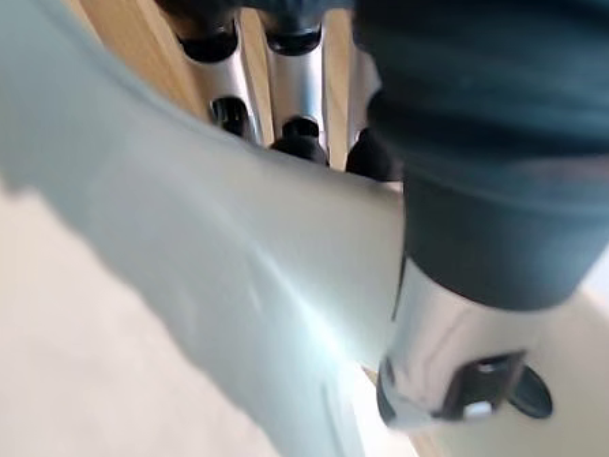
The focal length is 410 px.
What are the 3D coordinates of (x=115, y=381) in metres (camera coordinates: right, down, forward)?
(-0.041, 0.033, 0.089)

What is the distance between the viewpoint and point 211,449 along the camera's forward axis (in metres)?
0.122

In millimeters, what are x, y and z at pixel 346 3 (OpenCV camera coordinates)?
(8, -42, 78)

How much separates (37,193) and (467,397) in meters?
0.096

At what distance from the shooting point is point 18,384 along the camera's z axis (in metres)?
0.081

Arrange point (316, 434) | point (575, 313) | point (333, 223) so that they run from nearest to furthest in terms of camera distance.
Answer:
1. point (575, 313)
2. point (333, 223)
3. point (316, 434)

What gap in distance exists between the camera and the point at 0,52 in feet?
0.304

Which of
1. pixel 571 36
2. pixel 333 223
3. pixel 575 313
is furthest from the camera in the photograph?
pixel 333 223

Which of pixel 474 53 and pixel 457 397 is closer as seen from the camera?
pixel 474 53

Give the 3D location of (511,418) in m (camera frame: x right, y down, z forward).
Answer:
(0.038, 0.034, 0.074)

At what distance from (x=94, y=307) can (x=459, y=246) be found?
0.076 metres

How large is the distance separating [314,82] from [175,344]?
8.2 cm

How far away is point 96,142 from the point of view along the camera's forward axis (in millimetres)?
92

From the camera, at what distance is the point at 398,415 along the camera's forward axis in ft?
0.254

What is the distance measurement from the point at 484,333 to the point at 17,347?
0.085 meters

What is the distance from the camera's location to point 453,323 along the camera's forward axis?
63 millimetres

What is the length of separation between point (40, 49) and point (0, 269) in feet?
0.165

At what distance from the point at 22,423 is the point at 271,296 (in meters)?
0.068

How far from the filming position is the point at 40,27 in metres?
0.096

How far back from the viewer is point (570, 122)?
0.141ft

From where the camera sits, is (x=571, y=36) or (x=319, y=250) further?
(x=319, y=250)

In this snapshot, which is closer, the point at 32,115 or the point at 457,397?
the point at 457,397

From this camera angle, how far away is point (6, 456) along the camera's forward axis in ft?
0.323
